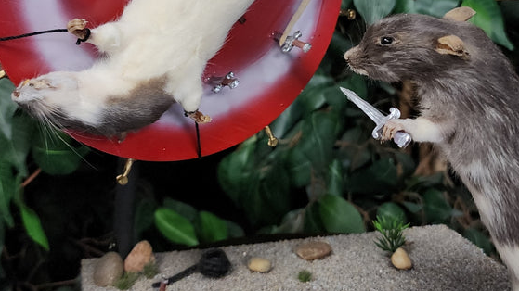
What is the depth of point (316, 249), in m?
0.461
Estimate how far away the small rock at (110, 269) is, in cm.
44.3
